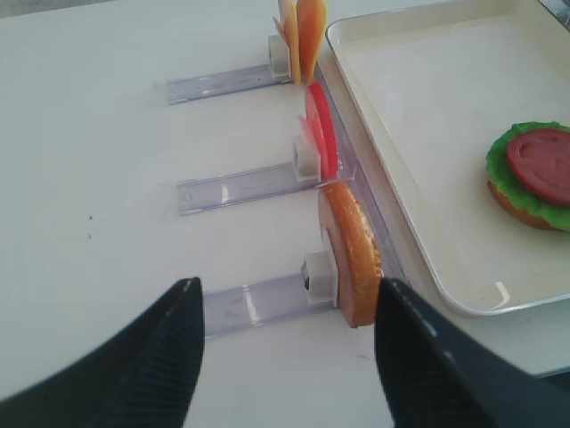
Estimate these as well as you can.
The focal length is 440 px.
**Question:** Is point (135, 351) set back farther from the camera than point (505, 293)? Answer yes or no.
**Answer:** no

**Question:** How far into the scene is point (421, 311), counting from the camera? Roughly is fine.
**Answer:** Its depth is about 96 mm.

**Question:** distance camera point (261, 49)
Roughly is fine.
**Answer:** I'd say 518 mm.

**Question:** Compare point (334, 265) with point (260, 69): which one is closer to the camera?
**Answer:** Point (334, 265).

**Question:** Work out how far point (34, 31) is from the camera's viewpoint. Roughly is fine.
**Answer:** I'd say 568 mm.

**Question:** Measure the straight-line distance from point (135, 351) to point (334, 265). Roughly is fine.
**Answer:** Best guess: 213 mm.

